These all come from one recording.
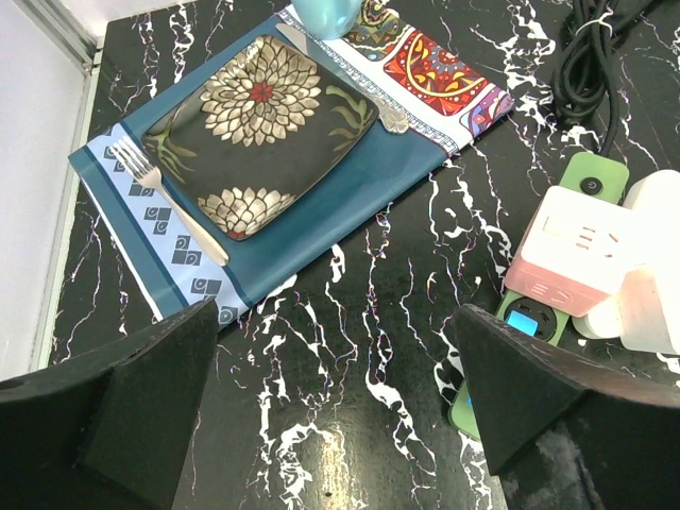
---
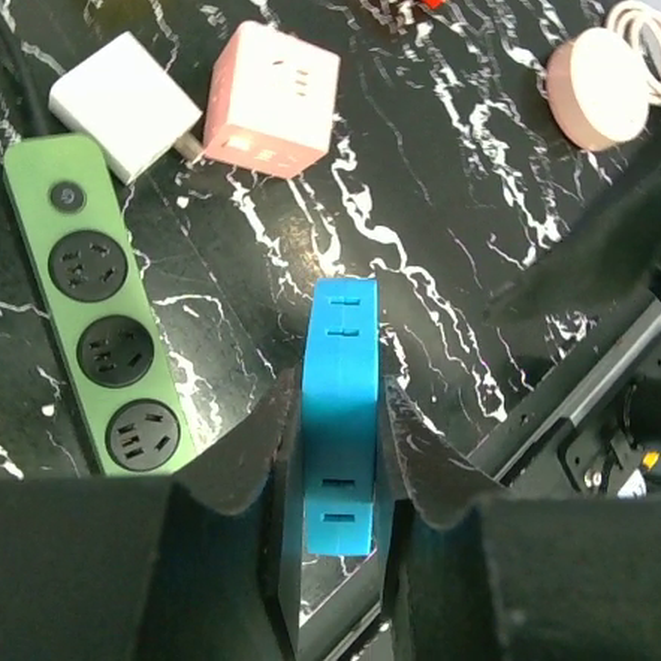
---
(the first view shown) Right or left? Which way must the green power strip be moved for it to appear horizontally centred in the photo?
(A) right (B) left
B
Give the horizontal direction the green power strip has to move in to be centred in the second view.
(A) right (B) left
A
